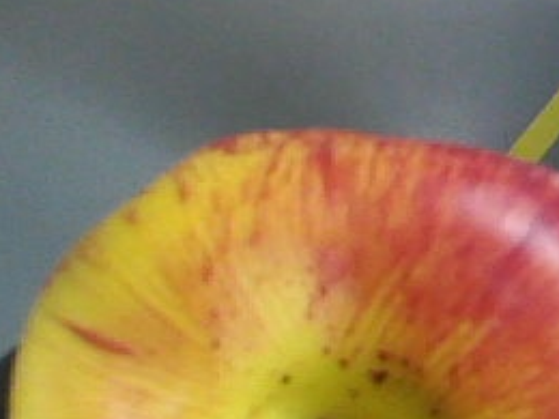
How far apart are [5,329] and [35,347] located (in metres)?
1.566

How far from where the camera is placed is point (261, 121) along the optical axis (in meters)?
1.822

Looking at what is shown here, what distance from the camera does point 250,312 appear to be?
95mm

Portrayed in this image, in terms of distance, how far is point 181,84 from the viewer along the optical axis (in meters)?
1.939

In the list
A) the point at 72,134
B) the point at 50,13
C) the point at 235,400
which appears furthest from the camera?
the point at 50,13

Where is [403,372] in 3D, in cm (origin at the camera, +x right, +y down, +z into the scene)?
(1.1, 1.5, 9.5)

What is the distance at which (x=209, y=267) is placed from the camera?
9.6 centimetres

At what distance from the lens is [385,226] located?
0.096 m

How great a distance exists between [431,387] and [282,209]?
21 mm

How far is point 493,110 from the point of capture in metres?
1.817

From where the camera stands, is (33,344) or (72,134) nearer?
(33,344)

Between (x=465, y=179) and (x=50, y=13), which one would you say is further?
(x=50, y=13)

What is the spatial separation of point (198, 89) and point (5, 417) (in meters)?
1.853

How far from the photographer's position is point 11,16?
2124mm

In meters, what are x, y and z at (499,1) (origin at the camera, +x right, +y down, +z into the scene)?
(0.426, -0.405, 2.013)

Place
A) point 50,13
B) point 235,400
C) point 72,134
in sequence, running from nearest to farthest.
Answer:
point 235,400, point 72,134, point 50,13

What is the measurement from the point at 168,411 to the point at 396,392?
0.020 meters

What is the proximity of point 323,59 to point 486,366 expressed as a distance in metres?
1.881

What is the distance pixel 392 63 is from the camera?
1.923 meters

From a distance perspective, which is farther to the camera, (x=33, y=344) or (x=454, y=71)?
(x=454, y=71)

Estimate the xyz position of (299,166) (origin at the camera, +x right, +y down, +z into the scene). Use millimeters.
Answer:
(2, -4, 100)

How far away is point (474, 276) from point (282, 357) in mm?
19

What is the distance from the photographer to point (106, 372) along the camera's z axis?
9.4 centimetres
